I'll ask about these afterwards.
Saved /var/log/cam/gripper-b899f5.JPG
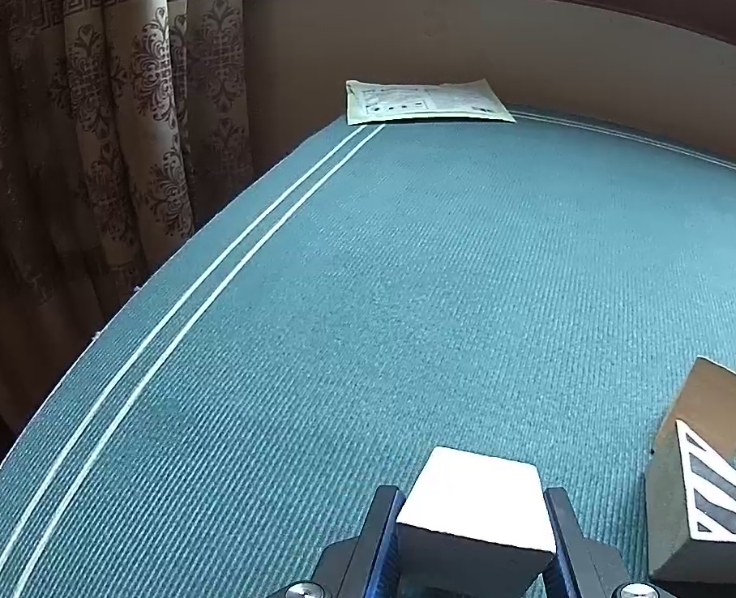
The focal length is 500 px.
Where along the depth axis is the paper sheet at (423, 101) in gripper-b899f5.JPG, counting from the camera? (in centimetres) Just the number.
43.6
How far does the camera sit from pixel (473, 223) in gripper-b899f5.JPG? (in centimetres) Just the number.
27.1
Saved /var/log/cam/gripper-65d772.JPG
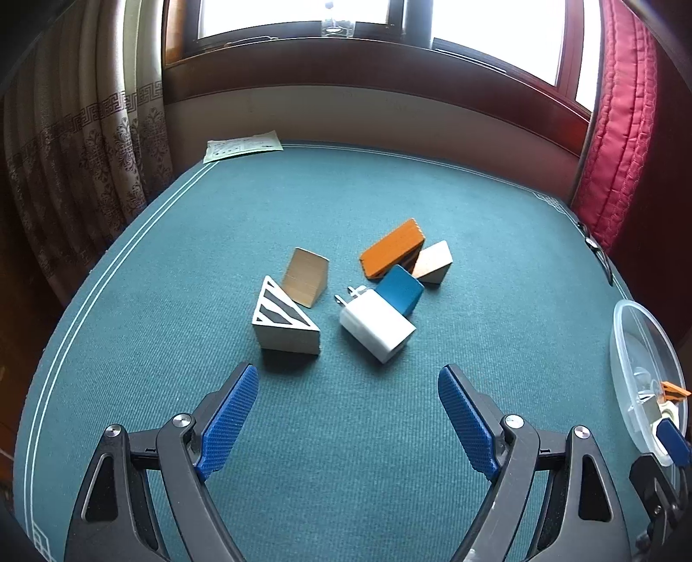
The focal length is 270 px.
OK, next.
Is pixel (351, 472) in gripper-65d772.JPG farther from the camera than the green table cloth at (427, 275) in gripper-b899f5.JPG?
no
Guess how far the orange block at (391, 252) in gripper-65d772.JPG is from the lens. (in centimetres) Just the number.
21.6
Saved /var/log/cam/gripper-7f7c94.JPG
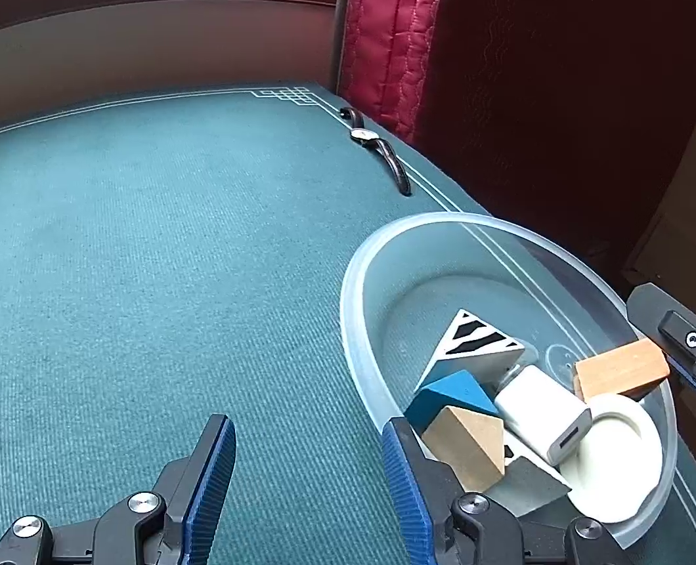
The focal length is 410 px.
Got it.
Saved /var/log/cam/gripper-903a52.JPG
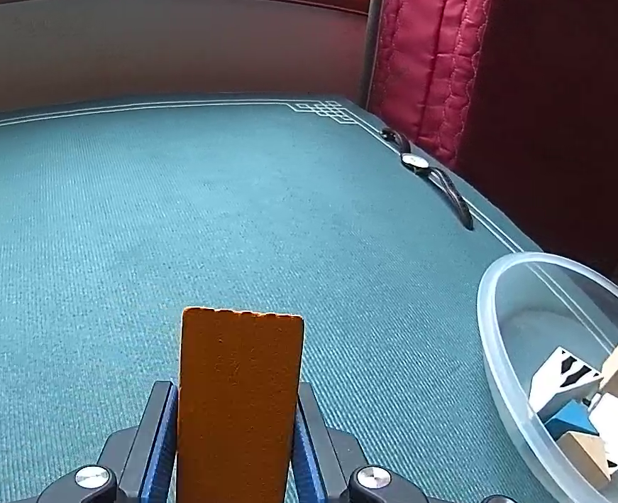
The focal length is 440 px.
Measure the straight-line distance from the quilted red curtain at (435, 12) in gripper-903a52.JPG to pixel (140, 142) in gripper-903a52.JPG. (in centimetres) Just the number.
36.2
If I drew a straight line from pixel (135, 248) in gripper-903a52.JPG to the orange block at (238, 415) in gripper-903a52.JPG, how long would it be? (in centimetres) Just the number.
18.2
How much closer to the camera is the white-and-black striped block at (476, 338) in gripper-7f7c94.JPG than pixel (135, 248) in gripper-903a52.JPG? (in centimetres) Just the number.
6.3
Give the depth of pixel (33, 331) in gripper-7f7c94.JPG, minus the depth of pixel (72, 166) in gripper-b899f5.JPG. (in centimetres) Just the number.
-42.4
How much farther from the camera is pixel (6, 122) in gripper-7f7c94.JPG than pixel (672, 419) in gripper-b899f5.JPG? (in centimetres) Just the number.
17.8
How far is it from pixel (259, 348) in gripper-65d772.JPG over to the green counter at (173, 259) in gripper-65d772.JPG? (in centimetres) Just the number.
14.1
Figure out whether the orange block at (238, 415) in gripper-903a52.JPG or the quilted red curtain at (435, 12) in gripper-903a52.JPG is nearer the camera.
orange block
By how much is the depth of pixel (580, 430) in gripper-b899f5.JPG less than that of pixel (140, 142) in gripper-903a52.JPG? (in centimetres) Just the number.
20.3
